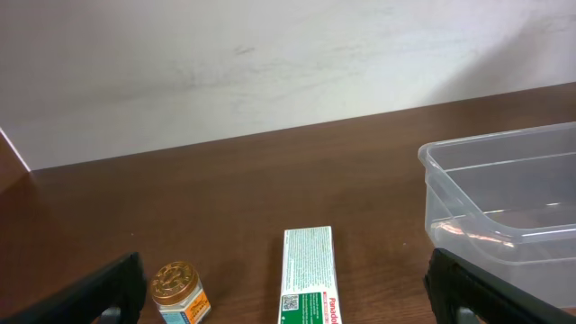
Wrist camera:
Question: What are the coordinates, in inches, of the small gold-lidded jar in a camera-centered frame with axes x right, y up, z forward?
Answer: [-3.6, -4.2, 9.4]

